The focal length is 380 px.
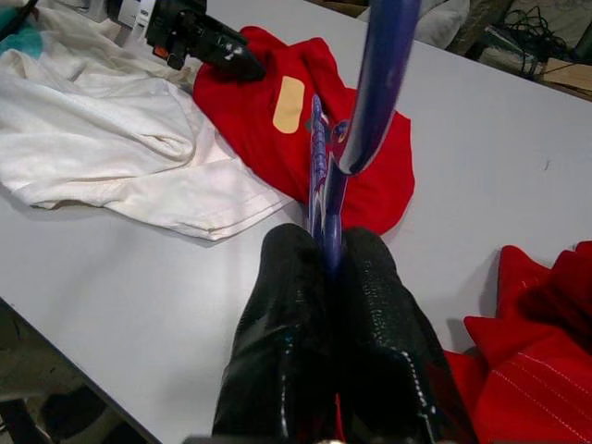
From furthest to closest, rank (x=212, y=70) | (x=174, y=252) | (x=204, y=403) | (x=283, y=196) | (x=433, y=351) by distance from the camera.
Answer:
(x=212, y=70) > (x=283, y=196) > (x=174, y=252) > (x=204, y=403) > (x=433, y=351)

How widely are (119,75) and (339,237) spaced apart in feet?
1.21

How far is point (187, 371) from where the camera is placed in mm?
194

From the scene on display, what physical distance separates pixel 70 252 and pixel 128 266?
3.6 cm

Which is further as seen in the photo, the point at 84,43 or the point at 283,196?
the point at 84,43

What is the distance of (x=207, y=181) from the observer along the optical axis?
293 mm

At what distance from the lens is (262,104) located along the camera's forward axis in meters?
0.34

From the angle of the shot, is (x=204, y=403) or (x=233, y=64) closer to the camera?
(x=204, y=403)

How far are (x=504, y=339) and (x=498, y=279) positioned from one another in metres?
0.10

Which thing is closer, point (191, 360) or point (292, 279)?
point (292, 279)

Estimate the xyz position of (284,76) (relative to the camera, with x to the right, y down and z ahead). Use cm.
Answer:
(-1.2, -13.9, 36.9)

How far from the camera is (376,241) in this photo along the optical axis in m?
0.08

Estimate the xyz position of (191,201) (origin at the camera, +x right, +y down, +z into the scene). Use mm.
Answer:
(-77, -12, 275)

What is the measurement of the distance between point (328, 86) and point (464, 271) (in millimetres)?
225

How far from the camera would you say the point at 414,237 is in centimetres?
29.8

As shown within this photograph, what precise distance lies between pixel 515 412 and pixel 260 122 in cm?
26.6

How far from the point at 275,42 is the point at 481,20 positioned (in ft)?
3.44

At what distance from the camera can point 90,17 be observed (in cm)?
32.1

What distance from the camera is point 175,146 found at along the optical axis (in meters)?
0.30

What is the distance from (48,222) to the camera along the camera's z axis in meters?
0.24

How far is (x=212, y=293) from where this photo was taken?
9.03 inches

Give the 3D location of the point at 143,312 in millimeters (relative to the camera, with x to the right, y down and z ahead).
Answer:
(-86, 53, 212)

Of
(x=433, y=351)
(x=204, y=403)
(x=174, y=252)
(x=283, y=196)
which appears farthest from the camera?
(x=283, y=196)
